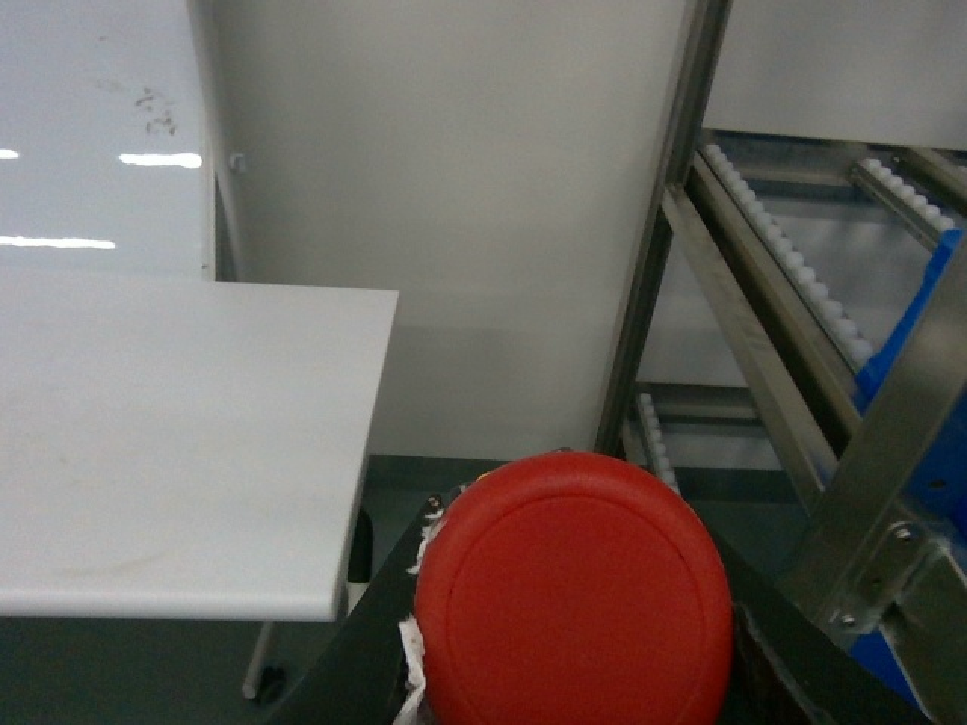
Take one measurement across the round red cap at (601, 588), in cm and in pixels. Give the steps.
Actual span ≈ 3.6 cm
Endpoints: (417, 588), (727, 588)
Span in pixels = 727 − 417 = 310 px
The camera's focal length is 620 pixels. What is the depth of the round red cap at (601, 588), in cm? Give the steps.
Distance = focal length × actual span / span in pixels = 620 × 3.6 / 310 = 7.2 cm
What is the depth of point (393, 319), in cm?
75.6
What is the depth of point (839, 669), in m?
0.063
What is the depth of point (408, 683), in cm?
6.3
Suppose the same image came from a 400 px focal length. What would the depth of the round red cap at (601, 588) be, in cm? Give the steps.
Distance = focal length × actual span / span in pixels = 400 × 3.6 / 310 = 4.6 cm
